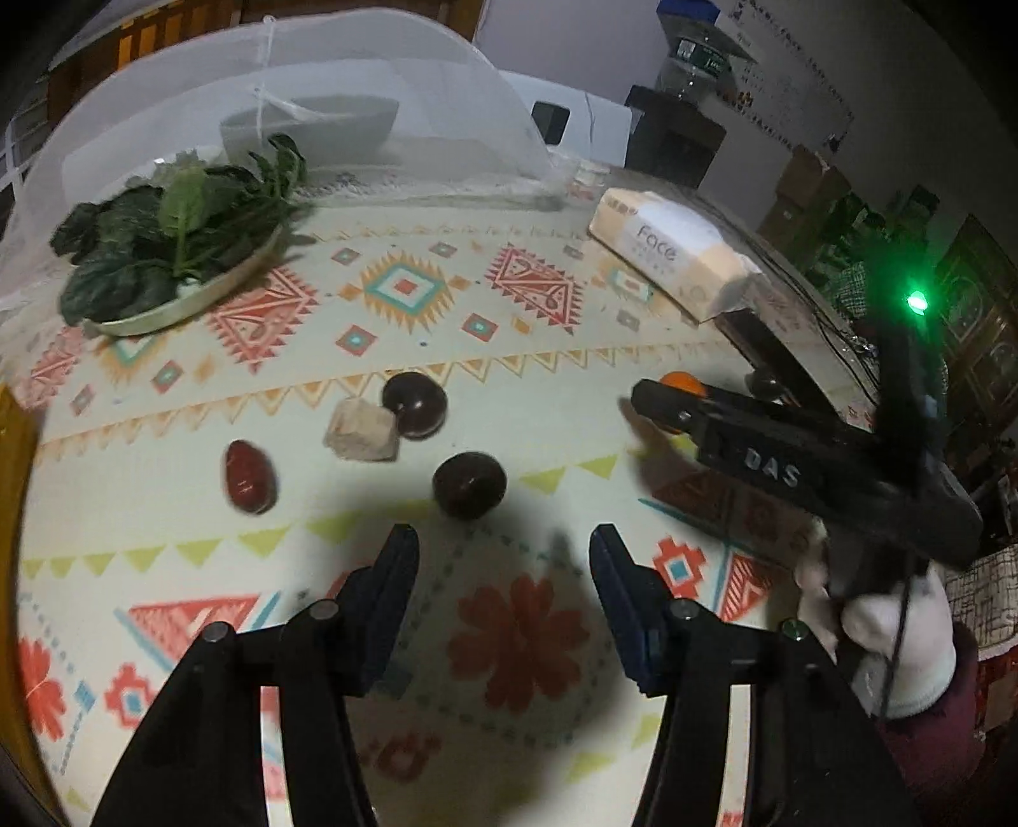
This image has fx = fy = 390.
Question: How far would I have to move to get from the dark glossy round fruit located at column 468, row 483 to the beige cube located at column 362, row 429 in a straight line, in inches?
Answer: ~1.7 inches

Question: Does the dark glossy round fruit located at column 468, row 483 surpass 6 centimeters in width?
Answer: No

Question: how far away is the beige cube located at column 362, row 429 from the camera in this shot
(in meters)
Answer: ~0.135 meters

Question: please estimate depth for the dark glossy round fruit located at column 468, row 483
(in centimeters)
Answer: ~13.8 centimeters

